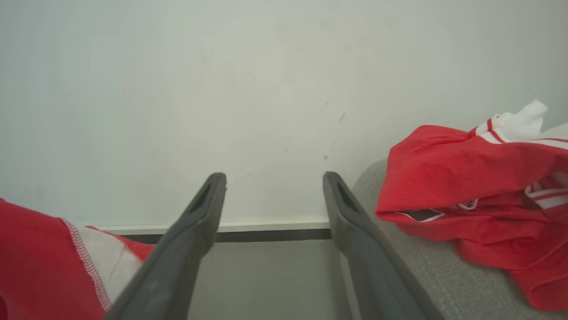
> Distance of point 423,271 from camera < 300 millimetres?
yes
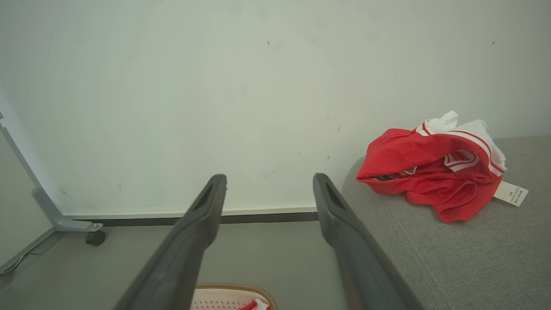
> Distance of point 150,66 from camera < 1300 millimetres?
yes
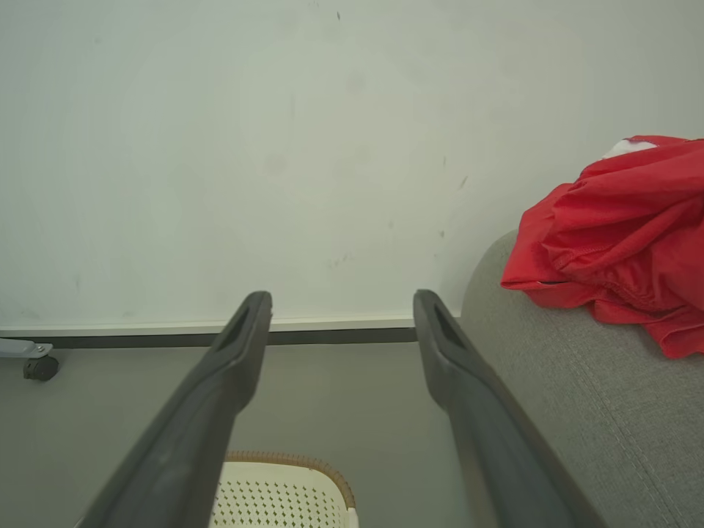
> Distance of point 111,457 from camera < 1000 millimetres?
yes
